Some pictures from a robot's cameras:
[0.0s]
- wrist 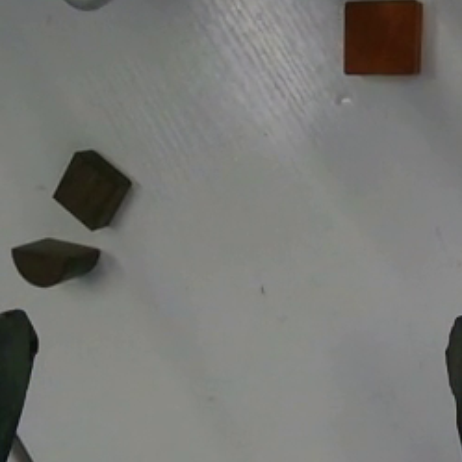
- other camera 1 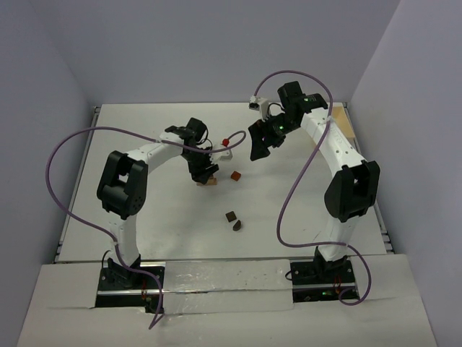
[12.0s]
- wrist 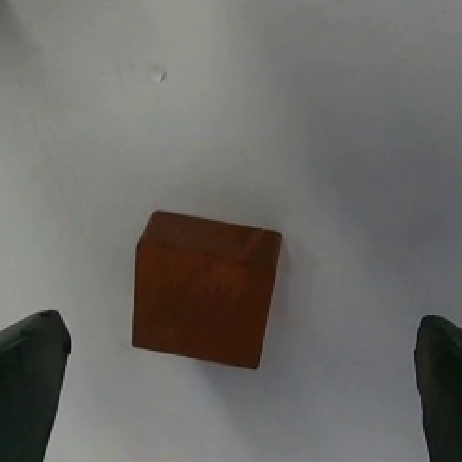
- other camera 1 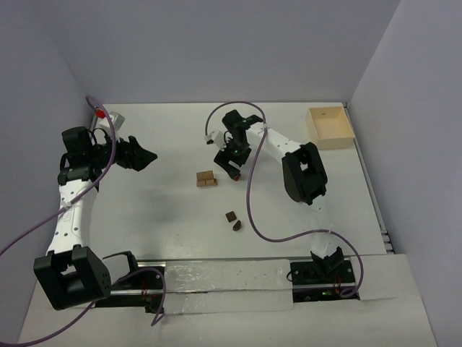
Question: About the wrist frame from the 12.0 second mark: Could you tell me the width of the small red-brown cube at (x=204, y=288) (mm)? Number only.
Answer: 30

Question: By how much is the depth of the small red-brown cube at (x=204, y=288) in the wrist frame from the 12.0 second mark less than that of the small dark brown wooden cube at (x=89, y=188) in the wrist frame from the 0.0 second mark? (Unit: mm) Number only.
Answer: 210

